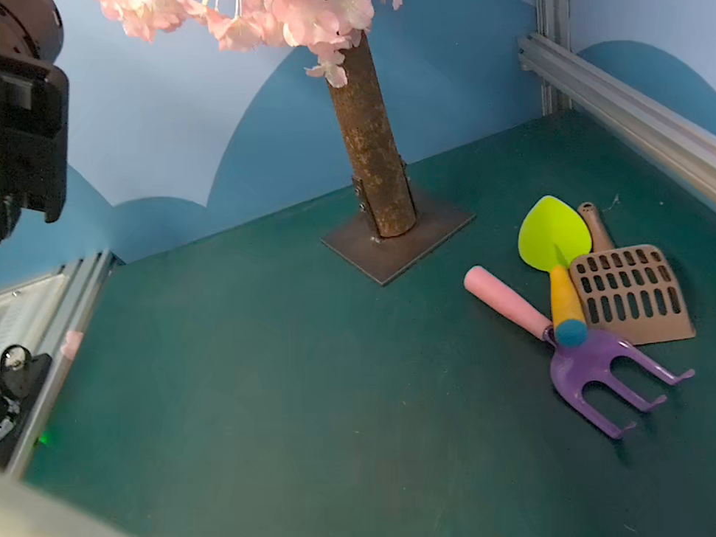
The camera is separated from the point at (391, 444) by 40 cm.
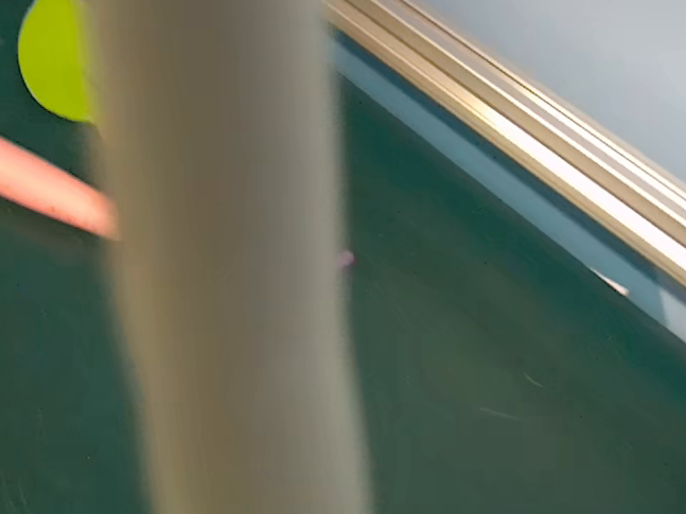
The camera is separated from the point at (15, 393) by 31 cm.
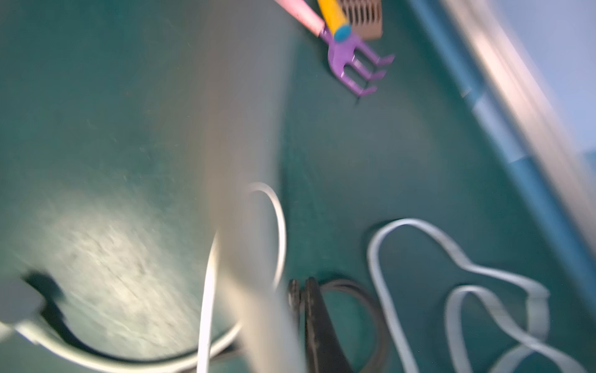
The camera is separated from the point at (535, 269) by 37 cm.
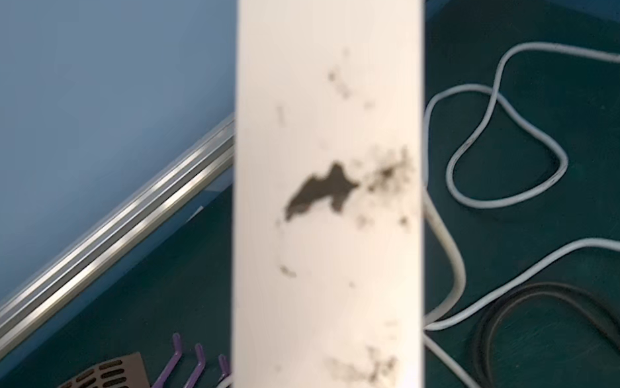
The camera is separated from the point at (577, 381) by 34 cm.
